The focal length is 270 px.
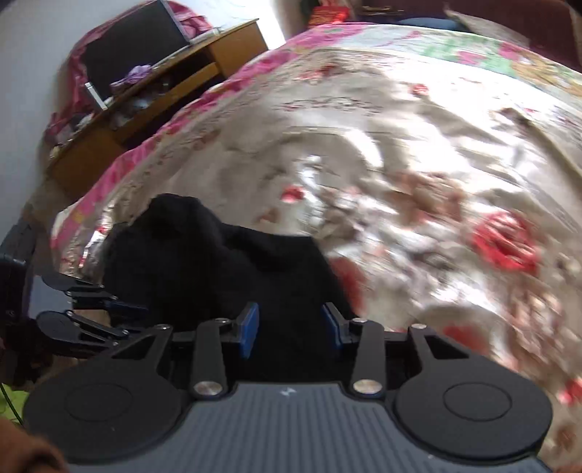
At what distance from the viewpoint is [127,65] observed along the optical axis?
1061mm

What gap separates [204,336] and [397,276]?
198mm

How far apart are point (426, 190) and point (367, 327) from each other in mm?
253

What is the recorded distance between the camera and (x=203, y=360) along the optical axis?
66mm

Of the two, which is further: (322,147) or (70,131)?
(70,131)

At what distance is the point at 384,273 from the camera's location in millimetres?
239

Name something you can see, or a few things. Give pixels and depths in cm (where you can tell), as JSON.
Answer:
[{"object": "pants", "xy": [218, 262]}, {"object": "bedspread", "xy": [418, 182], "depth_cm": 29.5}, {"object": "wooden desk", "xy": [226, 55], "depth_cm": 113.0}, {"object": "dark screen", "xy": [135, 47], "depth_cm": 103.6}]

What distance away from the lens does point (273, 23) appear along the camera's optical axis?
1.61m

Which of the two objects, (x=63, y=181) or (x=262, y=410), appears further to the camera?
(x=63, y=181)

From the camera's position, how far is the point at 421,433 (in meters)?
0.04

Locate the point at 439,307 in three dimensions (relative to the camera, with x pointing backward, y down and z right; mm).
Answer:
(-200, 54, 129)

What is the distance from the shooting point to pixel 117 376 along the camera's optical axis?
0.172ft

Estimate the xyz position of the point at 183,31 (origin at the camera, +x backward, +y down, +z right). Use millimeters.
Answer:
(-1157, -1273, -624)

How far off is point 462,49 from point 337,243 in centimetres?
77.3

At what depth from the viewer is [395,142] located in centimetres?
35.2

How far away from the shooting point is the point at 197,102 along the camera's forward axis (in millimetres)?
772

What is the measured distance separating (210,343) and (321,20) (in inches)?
91.48

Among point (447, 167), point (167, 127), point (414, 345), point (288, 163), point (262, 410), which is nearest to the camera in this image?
point (262, 410)
